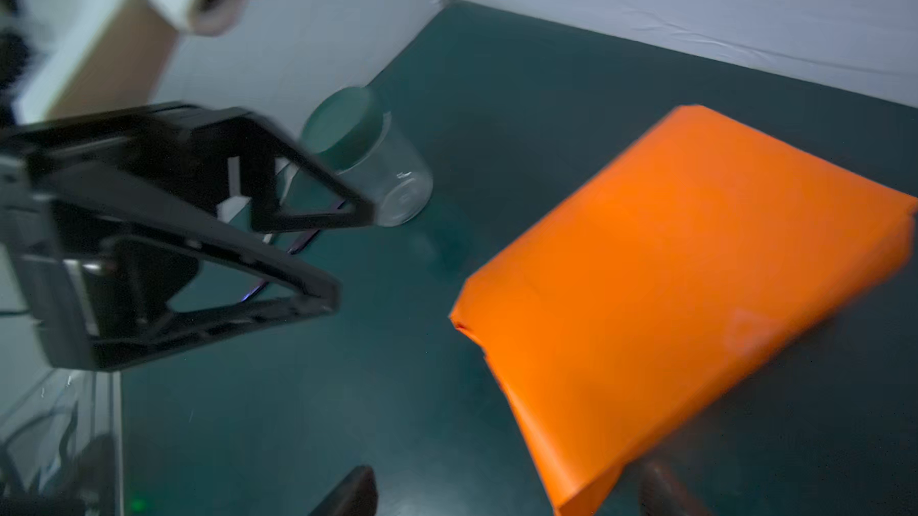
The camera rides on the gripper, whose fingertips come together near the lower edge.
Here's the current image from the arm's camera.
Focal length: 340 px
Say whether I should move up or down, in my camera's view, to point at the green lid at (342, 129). up
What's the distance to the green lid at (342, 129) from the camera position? about 31.1 centimetres
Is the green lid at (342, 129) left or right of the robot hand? left
